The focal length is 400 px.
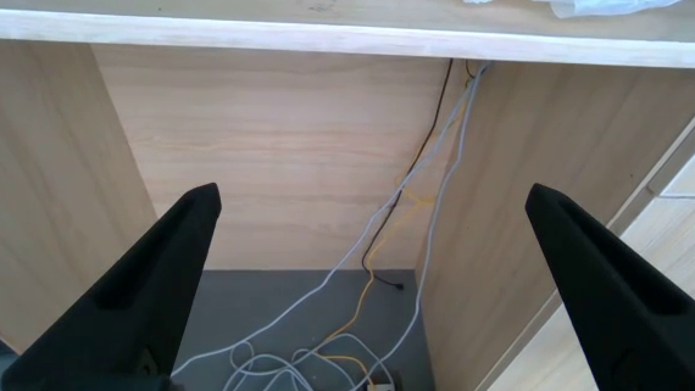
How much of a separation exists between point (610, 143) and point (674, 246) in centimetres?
14.4

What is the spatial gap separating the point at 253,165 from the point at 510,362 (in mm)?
680

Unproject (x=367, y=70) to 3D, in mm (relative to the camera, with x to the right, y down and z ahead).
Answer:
(41, -249, 805)

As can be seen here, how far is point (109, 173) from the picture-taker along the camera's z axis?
0.797 meters

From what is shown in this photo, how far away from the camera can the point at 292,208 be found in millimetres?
1059

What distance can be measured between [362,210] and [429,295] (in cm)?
30.0

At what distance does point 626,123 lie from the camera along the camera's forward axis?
1.432 ft

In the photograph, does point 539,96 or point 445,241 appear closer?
point 539,96

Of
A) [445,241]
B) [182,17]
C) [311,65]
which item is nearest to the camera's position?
[182,17]

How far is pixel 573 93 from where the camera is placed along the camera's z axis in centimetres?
52.3

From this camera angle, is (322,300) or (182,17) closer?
(182,17)

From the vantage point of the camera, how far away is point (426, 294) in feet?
3.677

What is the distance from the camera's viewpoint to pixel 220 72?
2.596 feet

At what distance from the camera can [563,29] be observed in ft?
0.948

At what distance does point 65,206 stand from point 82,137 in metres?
0.131

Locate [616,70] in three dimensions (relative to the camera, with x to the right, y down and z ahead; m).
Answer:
(0.305, -0.142, 0.453)

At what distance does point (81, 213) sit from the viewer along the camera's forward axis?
712mm

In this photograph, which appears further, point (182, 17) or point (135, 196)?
point (135, 196)

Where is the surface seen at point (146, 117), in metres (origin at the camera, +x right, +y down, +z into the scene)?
(-0.424, -0.164, 0.843)

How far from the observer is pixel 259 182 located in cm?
99.1

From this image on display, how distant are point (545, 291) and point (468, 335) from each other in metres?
0.305

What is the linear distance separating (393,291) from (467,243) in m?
0.417

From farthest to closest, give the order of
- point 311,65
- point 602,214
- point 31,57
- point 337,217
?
point 337,217, point 311,65, point 31,57, point 602,214
